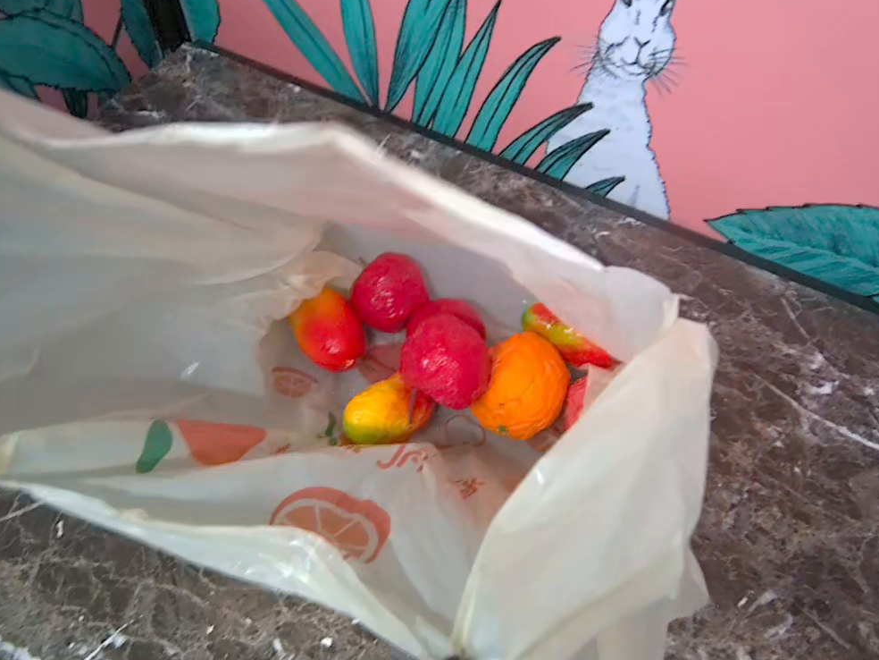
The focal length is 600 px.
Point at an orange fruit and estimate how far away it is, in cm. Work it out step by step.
Position in the image: (521, 403)
Edge pixels: (506, 436), (542, 336)
Span in the image = √((542 - 506)² + (436 - 336)²) = 106 px
Actual span ≈ 6.7 cm
Distance from the camera = focal length × actual span / span in the image = 600 × 6.7 / 106 = 37.9 cm
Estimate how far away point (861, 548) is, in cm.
41.9
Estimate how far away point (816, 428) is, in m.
0.469
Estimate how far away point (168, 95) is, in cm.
64.1
